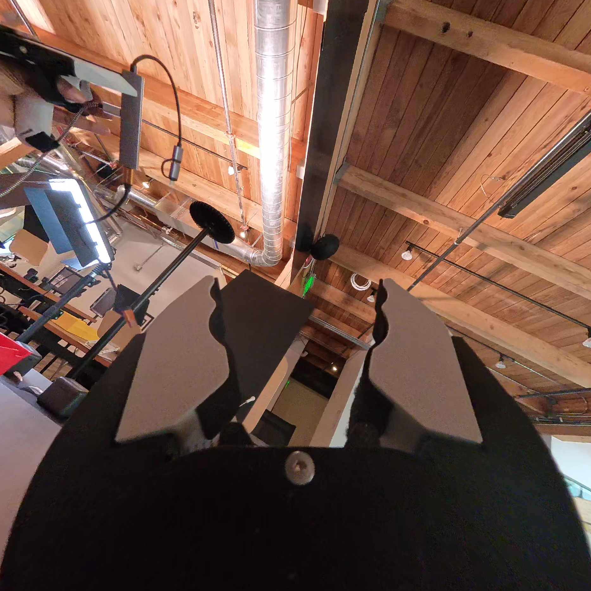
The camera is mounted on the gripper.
Point (385, 131) or point (586, 494): which one is farther away from the camera?
Answer:
Point (586, 494).
Point (385, 131) and point (371, 26): distance, in cm? No need to be exact.
Answer:
Approximately 83 centimeters.
How much extra distance from the camera does point (371, 26) have compared with point (242, 411), in cm? No need to be exact.
Answer:
Approximately 100 centimeters.
Camera distance of point (7, 43), in cm? No need to be exact.
Answer:
Approximately 24 centimeters.
how far away is point (115, 98) from the camera in this shot
Measure in cm. No need to be exact.
Answer:
Approximately 377 centimeters.
Give me the range from the camera to point (96, 340). Measure in cm. No need to be exact.
Answer:
Approximately 208 centimeters.
